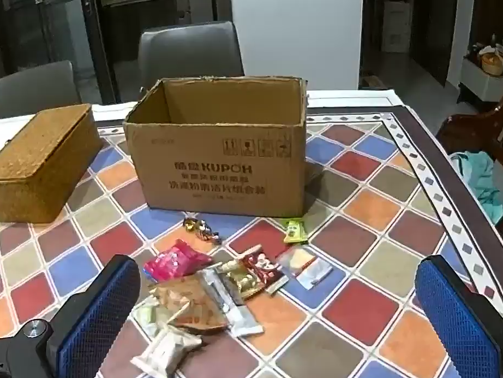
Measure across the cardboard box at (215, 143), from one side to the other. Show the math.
Actual size ≈ 20.6 cm
Opposite edges: (215, 77), (215, 212)
Apparent size = 212 - 77 = 135 px
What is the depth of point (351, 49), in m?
1.53
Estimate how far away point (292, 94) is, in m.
0.51
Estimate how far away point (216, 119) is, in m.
0.55
